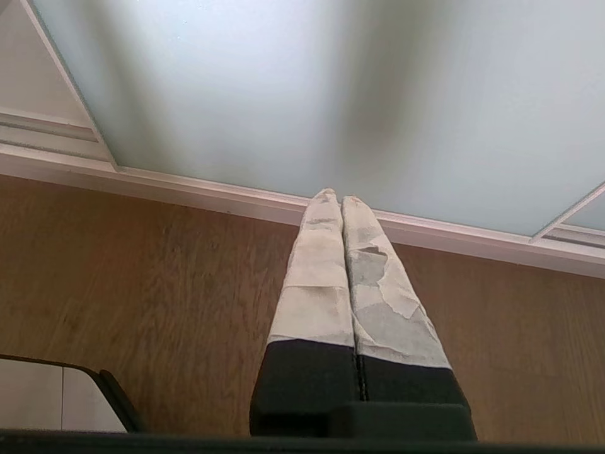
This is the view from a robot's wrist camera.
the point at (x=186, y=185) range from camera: 0.79 meters
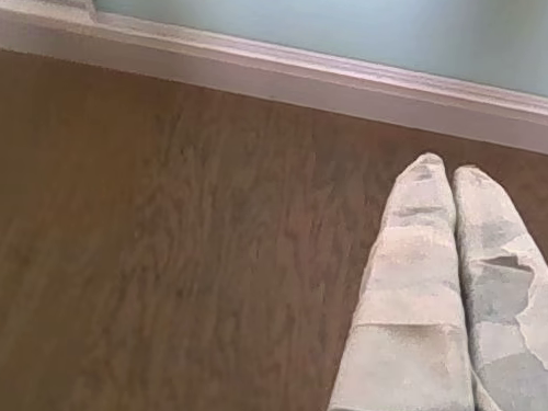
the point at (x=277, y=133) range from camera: 0.91 meters
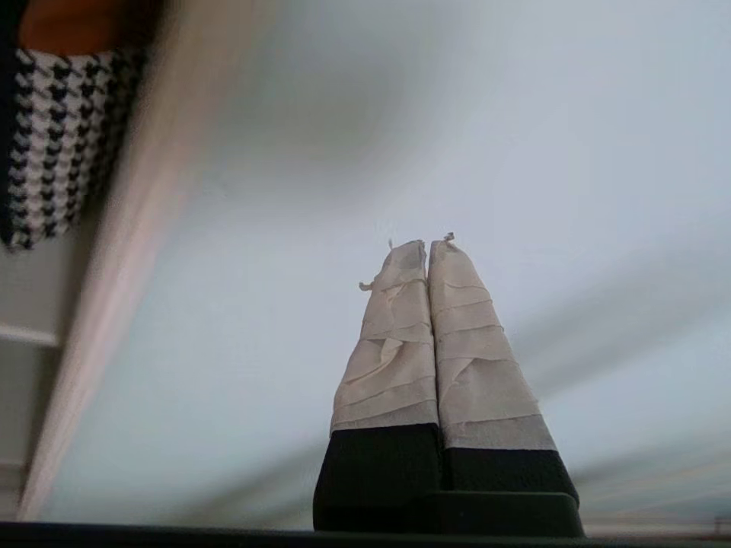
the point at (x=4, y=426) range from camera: 0.79 meters
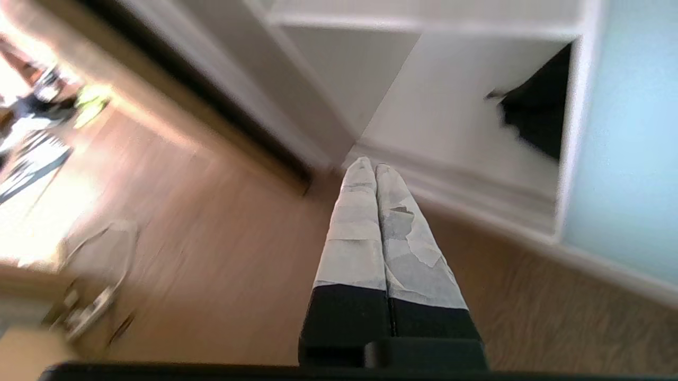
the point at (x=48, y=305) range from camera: 1.38 meters
